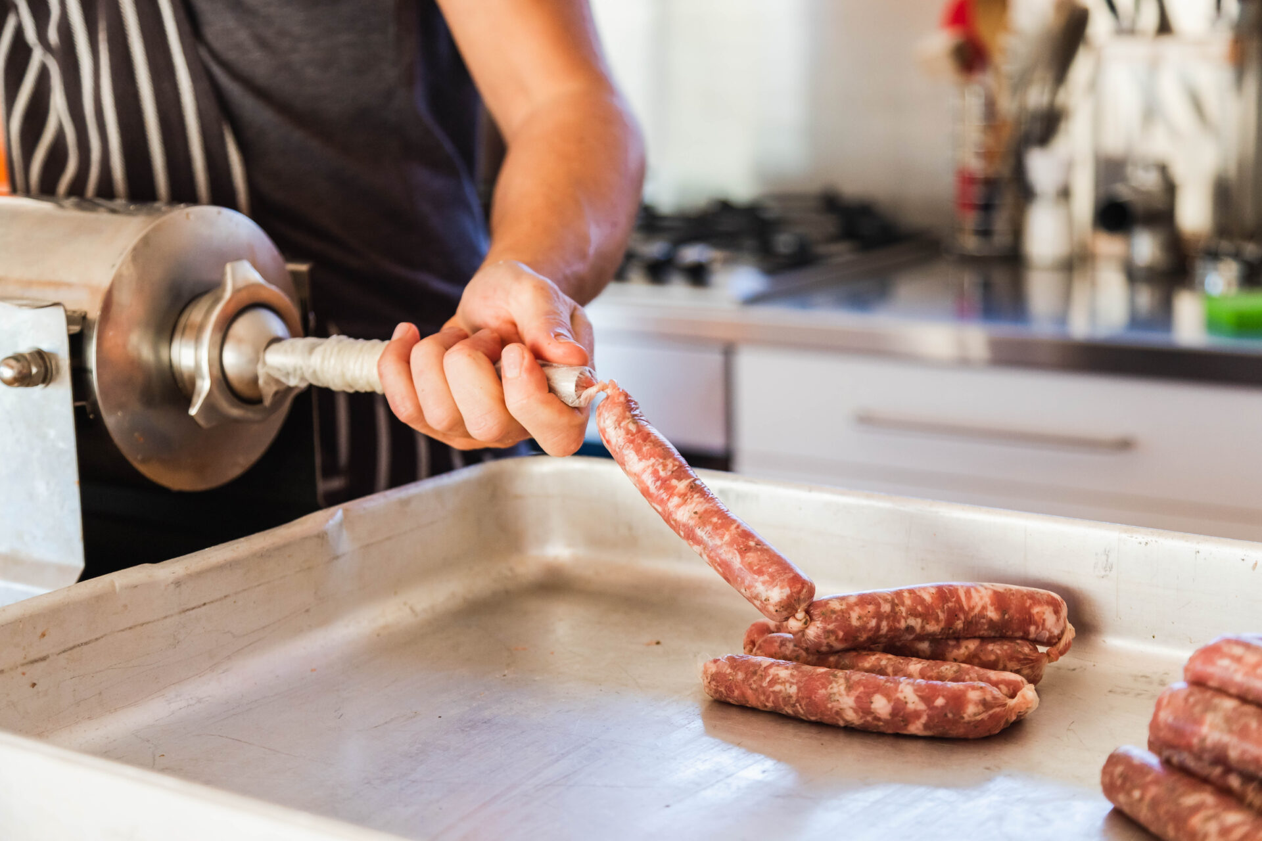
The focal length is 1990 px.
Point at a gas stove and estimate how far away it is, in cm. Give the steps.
Pixel: (755, 236)
Endpoints: (626, 253), (909, 233)
Span in pixels = sqrt((909 - 626)^2 + (253 - 233)^2) = 284 px
True span: about 41.5 cm
Depth = focal length * true span / span in pixels = 1990 * 41.5 / 284 = 290.8 cm
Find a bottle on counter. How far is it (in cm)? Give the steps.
Pixel: (1048, 209)
Endpoints: (1046, 146), (1048, 267)
Span in pixels = sqrt((1048 - 1046)^2 + (267 - 146)^2) = 121 px
True span: about 17.1 cm
Depth = focal length * true span / span in pixels = 1990 * 17.1 / 121 = 281.2 cm
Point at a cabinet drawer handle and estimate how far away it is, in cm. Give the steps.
Pixel: (991, 431)
Endpoints: (854, 419), (1132, 447)
Span in pixels = sqrt((1132 - 854)^2 + (447 - 419)^2) = 279 px
True span: about 32.7 cm
Depth = focal length * true span / span in pixels = 1990 * 32.7 / 279 = 233.2 cm
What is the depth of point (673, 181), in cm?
328.1
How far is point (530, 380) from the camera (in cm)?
145.4
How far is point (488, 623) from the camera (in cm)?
160.2
